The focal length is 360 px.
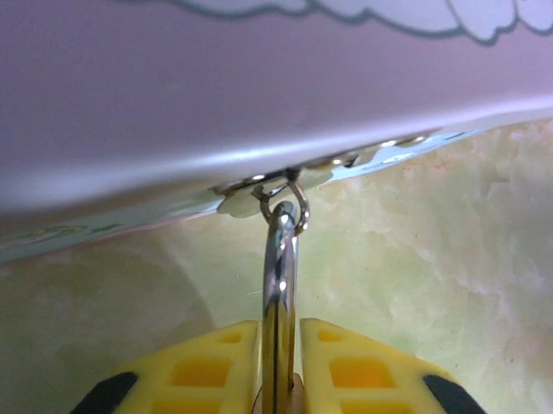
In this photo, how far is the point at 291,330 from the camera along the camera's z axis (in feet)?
0.261

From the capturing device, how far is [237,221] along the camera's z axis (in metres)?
0.103

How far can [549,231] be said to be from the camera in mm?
199

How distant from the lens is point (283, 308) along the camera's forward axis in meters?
0.076

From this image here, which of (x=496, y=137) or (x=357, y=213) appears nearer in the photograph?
(x=357, y=213)

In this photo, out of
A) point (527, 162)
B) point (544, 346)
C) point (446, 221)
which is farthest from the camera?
point (527, 162)

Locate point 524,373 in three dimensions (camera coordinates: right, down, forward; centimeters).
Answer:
(11.2, 7.5, 16.2)

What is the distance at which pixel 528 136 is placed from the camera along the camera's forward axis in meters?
0.208

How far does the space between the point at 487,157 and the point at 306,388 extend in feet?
0.542

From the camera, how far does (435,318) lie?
0.139 meters

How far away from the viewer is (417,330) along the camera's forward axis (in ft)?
0.436

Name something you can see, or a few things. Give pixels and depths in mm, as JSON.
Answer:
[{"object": "padlock", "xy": [279, 290], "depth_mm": 74}]

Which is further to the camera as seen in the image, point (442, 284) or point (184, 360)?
point (442, 284)

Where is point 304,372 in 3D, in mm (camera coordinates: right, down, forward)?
(5, 32, 68)

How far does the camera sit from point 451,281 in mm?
148

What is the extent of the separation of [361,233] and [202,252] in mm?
59

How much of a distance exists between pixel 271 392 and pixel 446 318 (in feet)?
0.313
